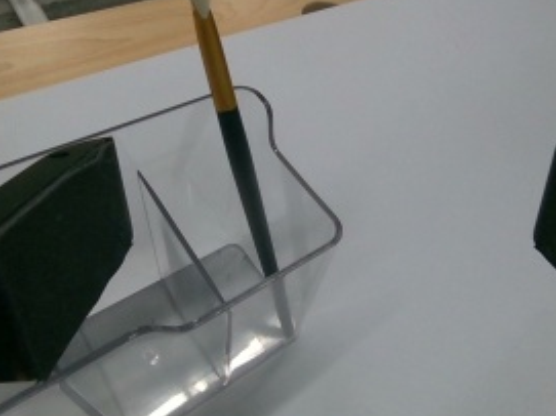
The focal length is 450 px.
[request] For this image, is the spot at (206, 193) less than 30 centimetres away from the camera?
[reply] yes
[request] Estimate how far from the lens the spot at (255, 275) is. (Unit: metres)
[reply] ~0.22 metres
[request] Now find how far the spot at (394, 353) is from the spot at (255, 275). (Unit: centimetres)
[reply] ~8 centimetres
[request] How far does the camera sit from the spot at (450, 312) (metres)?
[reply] ~0.22 metres
